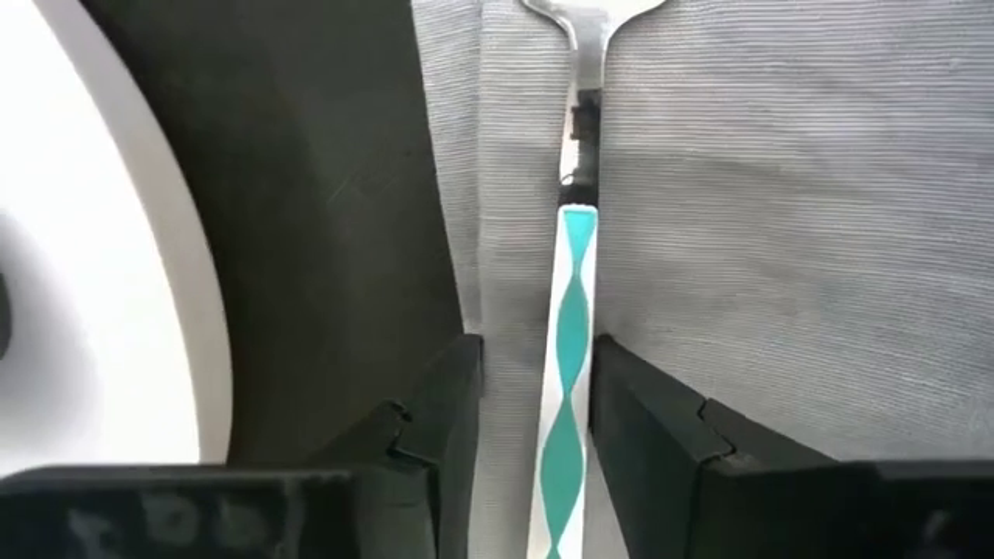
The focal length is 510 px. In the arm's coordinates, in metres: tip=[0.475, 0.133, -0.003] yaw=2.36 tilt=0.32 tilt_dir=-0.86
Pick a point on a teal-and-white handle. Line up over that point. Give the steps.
Teal-and-white handle: pixel (570, 388)
Going straight down, the gripper lands at: (540, 362)
Offset right in the picture ≈ 0.008 m
Offset up in the picture ≈ 0.001 m
Picture right, in the arm's axes = (cos(yaw), sin(yaw)) = (cos(2.36), sin(2.36)) = (-0.710, 0.704)
Picture up, in the arm's axes = (-sin(yaw), cos(yaw)) = (-0.704, -0.710)
Move = offset right × picture right + offset up × picture up = 0.008 × (-0.710, 0.704) + 0.001 × (-0.704, -0.710) = (-0.006, 0.005) m
New position = tip + move = (0.475, 0.133) + (-0.006, 0.005) = (0.469, 0.138) m
Length of the move = √((-0.006)² + 0.005²) = 0.008 m
Lined up before moving (within 0.02 m)? 0.008 < 0.02, so yes
